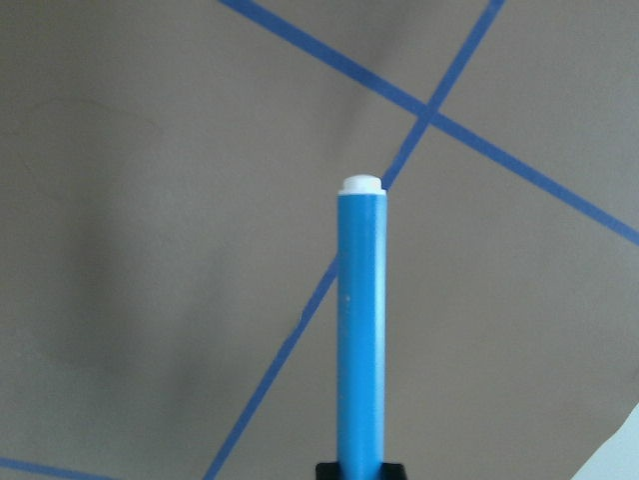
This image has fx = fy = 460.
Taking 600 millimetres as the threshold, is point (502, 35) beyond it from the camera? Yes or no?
No.
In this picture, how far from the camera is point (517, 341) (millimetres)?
Roughly 435 millimetres.
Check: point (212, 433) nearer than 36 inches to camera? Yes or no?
Yes.
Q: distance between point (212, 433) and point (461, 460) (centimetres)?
Roughly 26.7 centimetres.
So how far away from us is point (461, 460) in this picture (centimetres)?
Roughly 48.9 centimetres.
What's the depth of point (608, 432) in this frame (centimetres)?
Roughly 52.0 centimetres.
